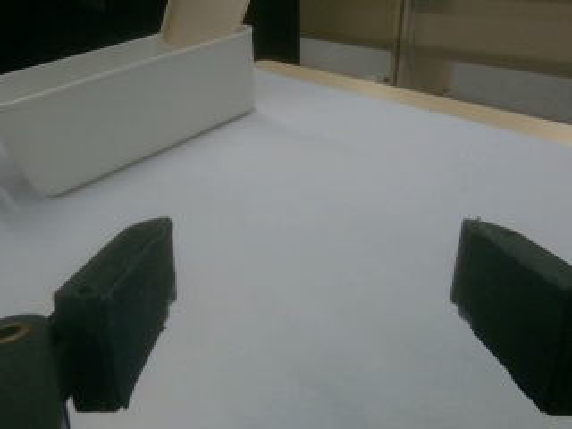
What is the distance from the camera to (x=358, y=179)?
33.9 cm

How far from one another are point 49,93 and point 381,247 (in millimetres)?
287

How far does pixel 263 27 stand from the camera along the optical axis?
3.811 feet

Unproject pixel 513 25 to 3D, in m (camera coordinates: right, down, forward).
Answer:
(0.747, -0.620, 1.281)

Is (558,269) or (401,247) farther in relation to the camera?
(401,247)

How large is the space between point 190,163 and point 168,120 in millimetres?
51

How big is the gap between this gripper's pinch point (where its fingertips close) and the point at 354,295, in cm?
13.8

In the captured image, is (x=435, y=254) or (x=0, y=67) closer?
(x=435, y=254)

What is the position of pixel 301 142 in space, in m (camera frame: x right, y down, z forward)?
(0.016, -0.075, 0.404)

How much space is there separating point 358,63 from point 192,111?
5.049 ft

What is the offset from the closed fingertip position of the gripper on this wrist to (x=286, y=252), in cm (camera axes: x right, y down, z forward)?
(-0.6, 2.0, 16.1)

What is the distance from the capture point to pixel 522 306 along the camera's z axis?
0.079 metres

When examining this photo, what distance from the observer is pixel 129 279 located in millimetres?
70

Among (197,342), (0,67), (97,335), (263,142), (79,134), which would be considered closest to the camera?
(97,335)

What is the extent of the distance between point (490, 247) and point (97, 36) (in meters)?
0.874

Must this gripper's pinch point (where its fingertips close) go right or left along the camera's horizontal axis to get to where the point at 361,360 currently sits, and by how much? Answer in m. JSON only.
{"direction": "right", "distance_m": 0.033}

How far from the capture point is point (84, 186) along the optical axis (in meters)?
0.365

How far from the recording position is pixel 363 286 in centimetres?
24.3

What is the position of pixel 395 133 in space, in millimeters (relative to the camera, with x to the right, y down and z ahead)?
(113, -84, 401)

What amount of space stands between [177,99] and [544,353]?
38.1 centimetres

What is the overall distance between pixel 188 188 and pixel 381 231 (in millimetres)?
174

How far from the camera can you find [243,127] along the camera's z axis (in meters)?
0.440

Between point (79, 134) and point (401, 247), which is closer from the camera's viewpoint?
point (401, 247)

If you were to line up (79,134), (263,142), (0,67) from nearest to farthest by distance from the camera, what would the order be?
(79,134), (263,142), (0,67)

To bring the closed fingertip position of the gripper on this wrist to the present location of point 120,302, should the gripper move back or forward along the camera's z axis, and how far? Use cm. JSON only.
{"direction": "back", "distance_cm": 4.6}

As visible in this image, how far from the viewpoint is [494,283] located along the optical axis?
86 millimetres

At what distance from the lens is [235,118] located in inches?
18.16
